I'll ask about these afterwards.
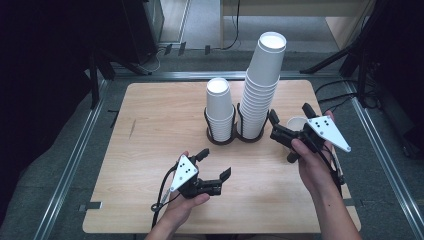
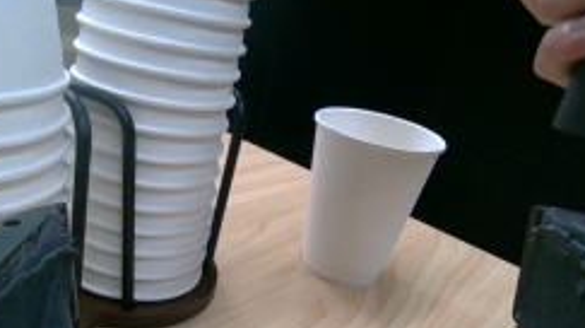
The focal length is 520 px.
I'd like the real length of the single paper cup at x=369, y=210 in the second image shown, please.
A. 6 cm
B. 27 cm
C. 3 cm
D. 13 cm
D. 13 cm
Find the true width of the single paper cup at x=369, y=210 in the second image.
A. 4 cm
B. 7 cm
B. 7 cm
